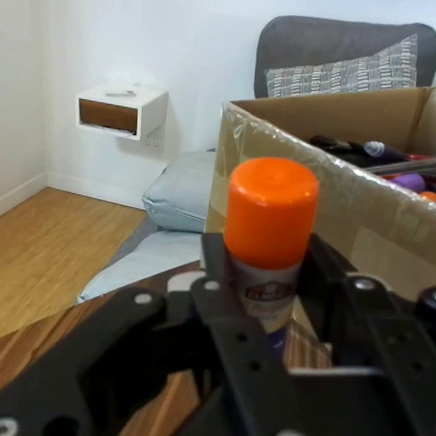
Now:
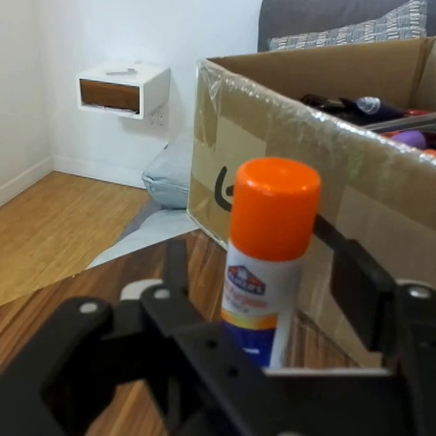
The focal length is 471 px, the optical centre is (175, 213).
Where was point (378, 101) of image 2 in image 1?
[382, 146]
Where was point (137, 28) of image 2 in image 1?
[137, 52]
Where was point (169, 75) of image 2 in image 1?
[166, 99]
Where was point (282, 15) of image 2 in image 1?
[279, 47]
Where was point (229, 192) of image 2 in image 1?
hidden
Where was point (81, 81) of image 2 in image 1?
[81, 100]
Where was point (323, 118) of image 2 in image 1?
[341, 165]
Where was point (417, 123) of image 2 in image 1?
[417, 167]
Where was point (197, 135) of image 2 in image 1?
[218, 169]
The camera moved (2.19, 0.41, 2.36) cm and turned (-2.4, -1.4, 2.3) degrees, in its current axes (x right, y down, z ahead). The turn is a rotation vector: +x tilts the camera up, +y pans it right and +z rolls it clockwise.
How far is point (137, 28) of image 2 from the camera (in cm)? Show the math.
In image 1: (137, 52)
Lens distortion: small
Without the rotation = (137, 52) rotated by (2.4, 1.4, -2.3) degrees = (141, 31)
Disparity in x = 141 − 137 = 4 px, too small to triangulate
Depth ≈ 221.0 cm
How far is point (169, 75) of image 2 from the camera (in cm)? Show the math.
In image 1: (166, 99)
Lens distortion: small
Without the rotation = (166, 99) rotated by (2.4, 1.4, -2.3) degrees = (172, 78)
Disparity in x = 172 − 169 = 3 px, too small to triangulate
Depth ≈ 226.2 cm
